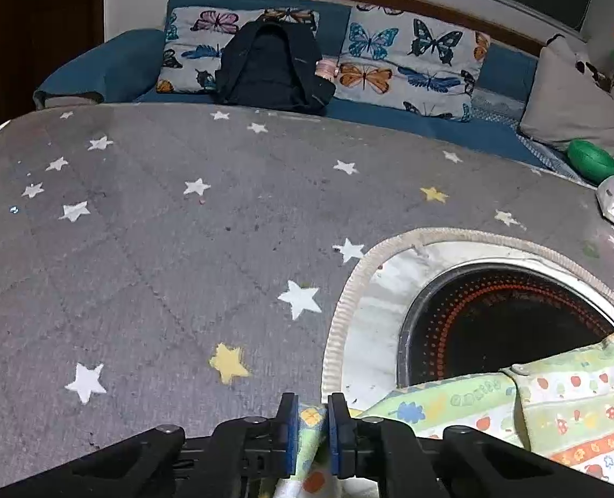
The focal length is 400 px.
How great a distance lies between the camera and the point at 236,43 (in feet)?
3.912

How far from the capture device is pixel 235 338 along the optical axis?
0.679 ft

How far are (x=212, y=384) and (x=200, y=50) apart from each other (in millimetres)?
1510

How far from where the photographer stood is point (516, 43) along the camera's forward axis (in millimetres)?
1744

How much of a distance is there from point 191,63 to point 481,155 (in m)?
1.247

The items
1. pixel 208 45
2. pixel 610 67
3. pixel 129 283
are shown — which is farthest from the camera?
pixel 610 67

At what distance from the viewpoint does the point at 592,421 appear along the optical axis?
18.0 cm

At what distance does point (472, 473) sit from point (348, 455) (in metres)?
0.038

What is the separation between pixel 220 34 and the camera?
1405 mm

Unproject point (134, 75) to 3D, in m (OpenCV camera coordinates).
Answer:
(-0.591, -0.621, 1.209)

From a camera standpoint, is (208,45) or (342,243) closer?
(342,243)

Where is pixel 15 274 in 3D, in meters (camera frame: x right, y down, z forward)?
(-0.197, 0.010, 0.219)

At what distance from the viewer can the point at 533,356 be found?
23.0 cm

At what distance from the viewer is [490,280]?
281 millimetres

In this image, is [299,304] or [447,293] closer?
[299,304]

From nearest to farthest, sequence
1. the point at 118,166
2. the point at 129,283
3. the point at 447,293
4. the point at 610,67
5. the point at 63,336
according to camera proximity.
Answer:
the point at 63,336
the point at 129,283
the point at 447,293
the point at 118,166
the point at 610,67

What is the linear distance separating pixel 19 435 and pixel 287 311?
0.536 ft

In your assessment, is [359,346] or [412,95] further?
[412,95]

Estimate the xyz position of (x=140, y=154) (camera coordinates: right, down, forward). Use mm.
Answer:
(-155, -93, 348)

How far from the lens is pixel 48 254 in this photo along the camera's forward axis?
0.237 metres

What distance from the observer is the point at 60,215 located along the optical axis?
0.270 metres

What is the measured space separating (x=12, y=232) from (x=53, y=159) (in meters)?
0.116

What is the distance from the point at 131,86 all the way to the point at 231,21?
19.91 inches
